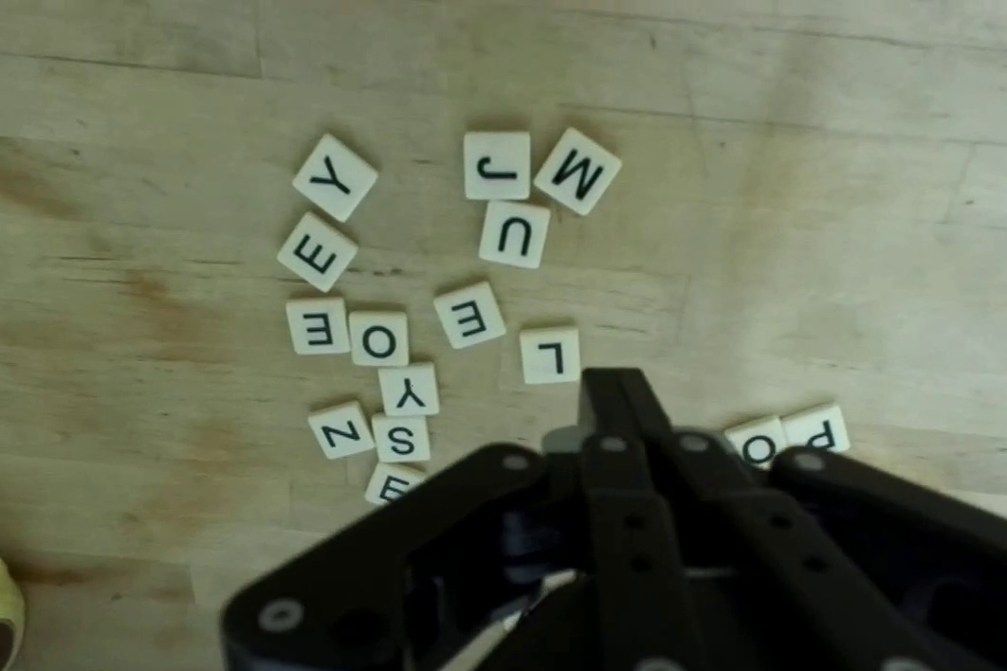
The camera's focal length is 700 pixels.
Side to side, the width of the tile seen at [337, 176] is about 1.9 centimetres.
